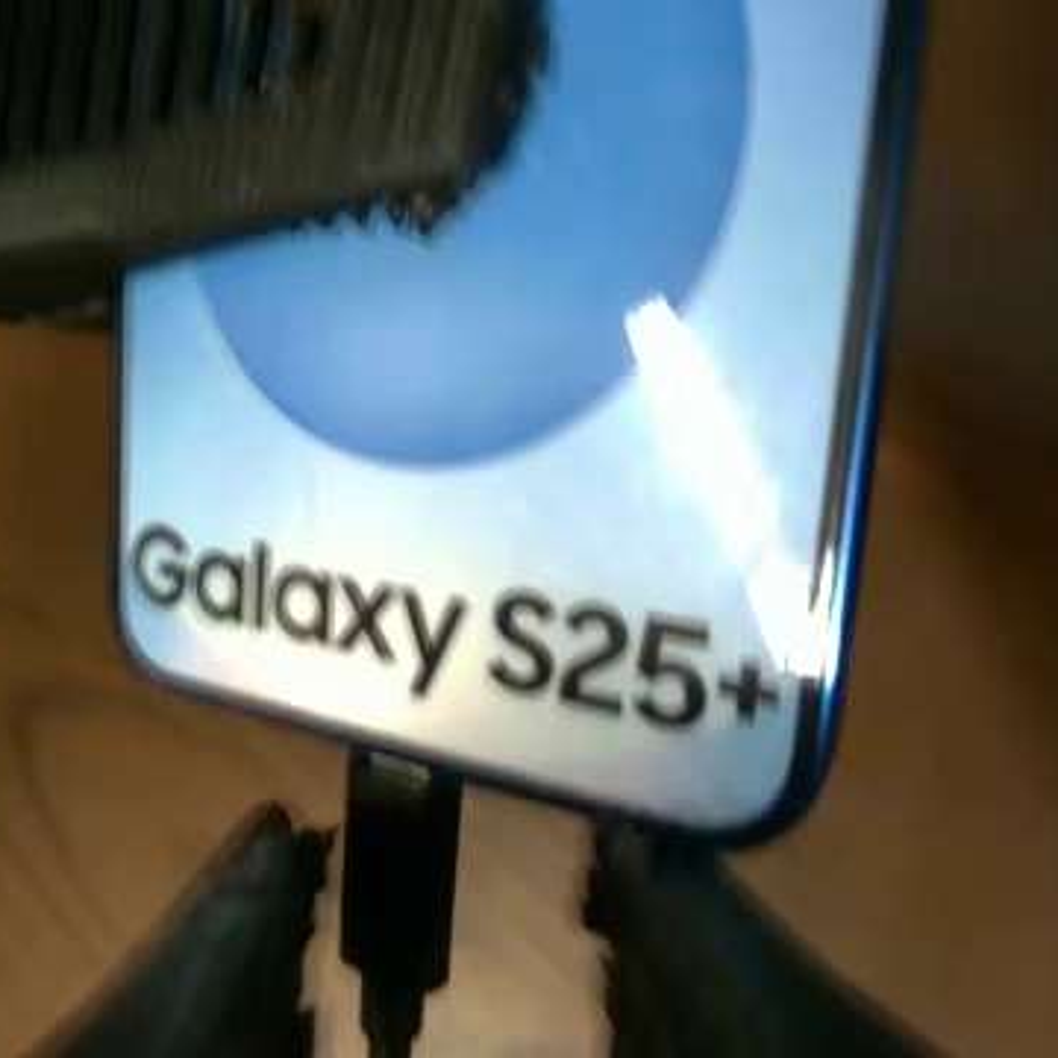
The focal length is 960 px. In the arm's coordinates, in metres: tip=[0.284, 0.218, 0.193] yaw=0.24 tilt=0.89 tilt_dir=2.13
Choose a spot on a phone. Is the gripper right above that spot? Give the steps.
Phone: at (501, 436)
Where the gripper would land: (433, 877)
Error right in the image ≈ 0.017 m
Error up in the image ≈ 0.033 m
Image right, in the arm's axes = (cos(yaw), sin(yaw)) = (cos(0.24), sin(0.24)) = (0.971, 0.238)
Image up, in the arm's axes = (-sin(yaw), cos(yaw)) = (-0.238, 0.971)
Move = error right × image right + error up × image up = 0.017 × (0.971, 0.238) + 0.033 × (-0.238, 0.971) = (0.009, 0.036) m
Target = tip + move = (0.284, 0.218) + (0.009, 0.036) = (0.293, 0.254) m
Length of the move = √(0.009² + 0.036²) = 0.037 m
Lined up (within 0.02 m)? 0.037 ≥ 0.02, so no
